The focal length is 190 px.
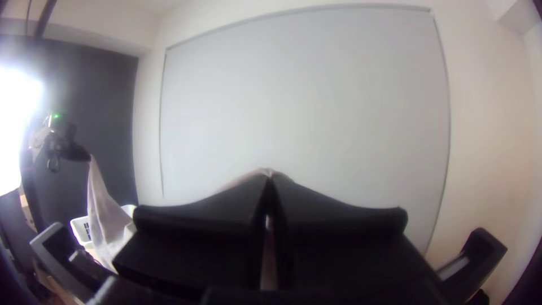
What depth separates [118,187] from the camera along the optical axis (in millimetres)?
1436

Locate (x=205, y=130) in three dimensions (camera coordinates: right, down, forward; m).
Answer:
(-0.405, 0.008, 1.141)

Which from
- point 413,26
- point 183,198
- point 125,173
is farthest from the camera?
point 125,173

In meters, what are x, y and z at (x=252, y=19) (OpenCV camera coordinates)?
(-0.114, -0.648, 1.010)

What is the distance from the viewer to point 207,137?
1.133 meters

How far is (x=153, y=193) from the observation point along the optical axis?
4.772 feet

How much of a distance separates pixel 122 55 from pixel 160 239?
2.134 metres

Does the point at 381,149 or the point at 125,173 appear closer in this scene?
the point at 381,149

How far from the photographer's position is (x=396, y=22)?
0.700 m

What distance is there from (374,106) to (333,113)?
7.56 inches

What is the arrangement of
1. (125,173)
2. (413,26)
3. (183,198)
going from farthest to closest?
1. (125,173)
2. (183,198)
3. (413,26)

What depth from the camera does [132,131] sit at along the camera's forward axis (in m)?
1.599

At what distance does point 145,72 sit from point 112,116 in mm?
546

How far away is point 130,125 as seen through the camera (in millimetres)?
1581

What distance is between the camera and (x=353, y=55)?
0.800 meters

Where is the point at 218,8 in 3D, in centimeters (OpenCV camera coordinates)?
(-36.3, -83.3, 111.7)

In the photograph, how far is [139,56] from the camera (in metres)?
1.548

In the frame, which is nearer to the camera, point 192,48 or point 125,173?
point 192,48

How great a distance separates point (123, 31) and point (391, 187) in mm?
2165

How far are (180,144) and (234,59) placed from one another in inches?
27.15

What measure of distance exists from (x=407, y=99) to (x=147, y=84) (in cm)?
188.2

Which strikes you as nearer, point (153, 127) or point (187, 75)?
point (187, 75)

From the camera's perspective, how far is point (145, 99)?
4.784ft
